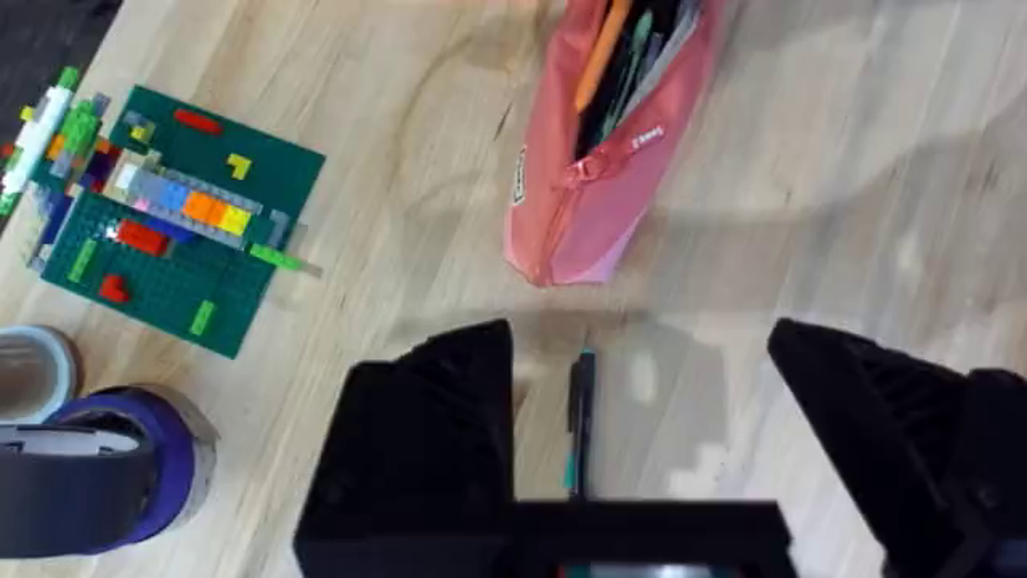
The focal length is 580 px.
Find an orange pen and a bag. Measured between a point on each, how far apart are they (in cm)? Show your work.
Orange pen: at (599, 52), depth ≈ 33.1 cm
Bag: at (602, 177), depth ≈ 32.4 cm
Gap across the image ≈ 7.2 cm
Depth gap = 33.1 - 32.4 = 0.7 cm
Straight-line distance = √(gap across the image² + depth gap²) = √(7.2² + 0.7²) = 7.2 cm
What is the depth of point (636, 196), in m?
0.354
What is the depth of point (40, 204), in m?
0.339
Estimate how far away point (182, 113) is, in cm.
43.2
